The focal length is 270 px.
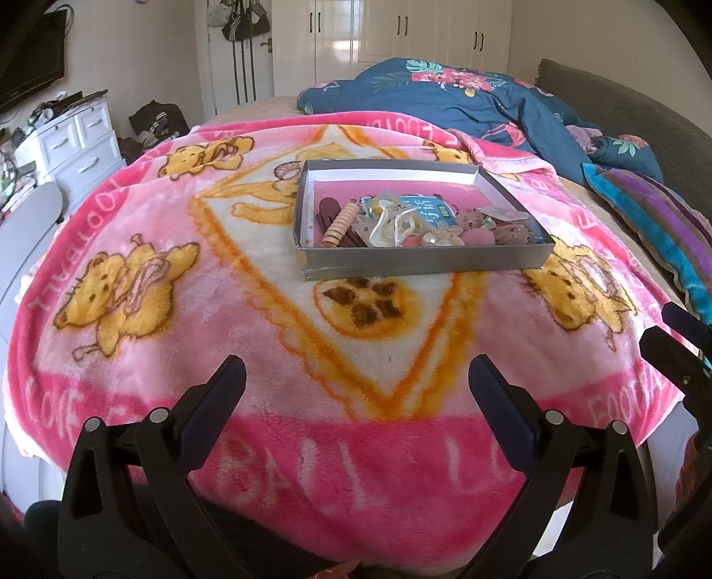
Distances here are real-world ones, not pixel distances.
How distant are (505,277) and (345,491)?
0.869 feet

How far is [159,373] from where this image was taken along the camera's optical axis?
0.165 metres

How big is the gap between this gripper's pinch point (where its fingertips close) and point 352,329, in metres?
0.089

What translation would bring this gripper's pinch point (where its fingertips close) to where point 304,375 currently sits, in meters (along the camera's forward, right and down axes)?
(0.057, -0.037, 0.031)

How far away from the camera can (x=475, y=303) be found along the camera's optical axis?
246 millimetres

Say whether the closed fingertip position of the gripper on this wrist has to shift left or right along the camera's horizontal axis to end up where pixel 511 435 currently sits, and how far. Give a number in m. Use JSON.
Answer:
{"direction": "right", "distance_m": 0.050}

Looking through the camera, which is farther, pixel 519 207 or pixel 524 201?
pixel 524 201

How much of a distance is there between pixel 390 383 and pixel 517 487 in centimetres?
13.3

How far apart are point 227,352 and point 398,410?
134 mm

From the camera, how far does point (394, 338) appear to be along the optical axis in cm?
21.5

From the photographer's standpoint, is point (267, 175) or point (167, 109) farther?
point (167, 109)

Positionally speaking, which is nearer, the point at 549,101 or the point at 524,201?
the point at 524,201

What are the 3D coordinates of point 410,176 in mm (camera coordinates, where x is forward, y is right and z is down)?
(426, 90, -178)

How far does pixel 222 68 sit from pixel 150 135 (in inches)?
69.21

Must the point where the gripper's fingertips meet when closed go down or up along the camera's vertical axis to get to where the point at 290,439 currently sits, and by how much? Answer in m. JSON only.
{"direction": "down", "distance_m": 0.064}

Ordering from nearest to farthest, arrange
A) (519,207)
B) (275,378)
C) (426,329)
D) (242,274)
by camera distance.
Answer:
(275,378), (426,329), (242,274), (519,207)

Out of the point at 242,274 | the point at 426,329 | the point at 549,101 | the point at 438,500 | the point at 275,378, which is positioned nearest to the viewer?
the point at 438,500

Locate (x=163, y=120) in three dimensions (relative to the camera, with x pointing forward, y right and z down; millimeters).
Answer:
(1380, -1414, -1199)

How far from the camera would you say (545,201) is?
39.4 cm

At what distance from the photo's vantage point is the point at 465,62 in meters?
1.907

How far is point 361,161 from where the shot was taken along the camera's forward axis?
0.404 m

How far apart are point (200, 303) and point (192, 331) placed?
0.112 feet

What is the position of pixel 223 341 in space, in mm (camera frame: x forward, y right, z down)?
(198, -106, 46)

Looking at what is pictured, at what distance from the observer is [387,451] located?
0.152m

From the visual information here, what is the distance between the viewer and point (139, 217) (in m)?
0.329

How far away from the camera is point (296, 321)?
22.1 cm

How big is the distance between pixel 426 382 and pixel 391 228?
13.8cm
